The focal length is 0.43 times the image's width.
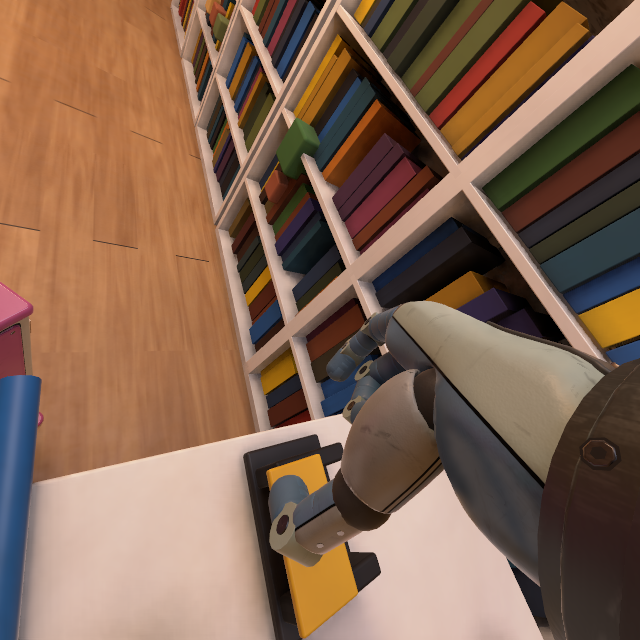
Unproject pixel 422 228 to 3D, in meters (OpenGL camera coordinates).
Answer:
(0.218, 0.194, -0.626)

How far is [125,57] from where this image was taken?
1747 millimetres

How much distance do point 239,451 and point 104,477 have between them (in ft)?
0.311

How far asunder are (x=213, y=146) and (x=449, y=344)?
201.0 cm

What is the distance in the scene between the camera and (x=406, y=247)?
67.4cm

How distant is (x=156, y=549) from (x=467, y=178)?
66.4 centimetres

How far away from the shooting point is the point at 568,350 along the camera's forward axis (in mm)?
61

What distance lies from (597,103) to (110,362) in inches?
49.12

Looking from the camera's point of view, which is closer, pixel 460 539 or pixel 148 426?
pixel 460 539

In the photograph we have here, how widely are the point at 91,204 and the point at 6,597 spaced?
1365 mm

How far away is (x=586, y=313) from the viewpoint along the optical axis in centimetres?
44.9

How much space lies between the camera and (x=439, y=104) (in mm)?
647

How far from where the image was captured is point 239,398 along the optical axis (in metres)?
1.102

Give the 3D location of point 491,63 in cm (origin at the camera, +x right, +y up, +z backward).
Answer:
(33.1, 49.5, -57.0)

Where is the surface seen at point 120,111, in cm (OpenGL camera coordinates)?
(-100.8, 105.3, -149.1)

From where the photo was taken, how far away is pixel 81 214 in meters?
1.092

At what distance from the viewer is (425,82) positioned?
669 millimetres

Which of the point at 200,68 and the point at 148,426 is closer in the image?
the point at 148,426

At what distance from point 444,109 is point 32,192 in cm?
132.5

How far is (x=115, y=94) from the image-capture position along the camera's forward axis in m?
1.532

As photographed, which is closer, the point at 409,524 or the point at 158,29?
the point at 409,524

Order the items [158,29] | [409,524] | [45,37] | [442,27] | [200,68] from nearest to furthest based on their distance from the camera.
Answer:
[409,524] → [442,27] → [45,37] → [200,68] → [158,29]

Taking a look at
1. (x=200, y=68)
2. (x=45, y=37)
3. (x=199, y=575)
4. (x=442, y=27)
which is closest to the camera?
(x=199, y=575)
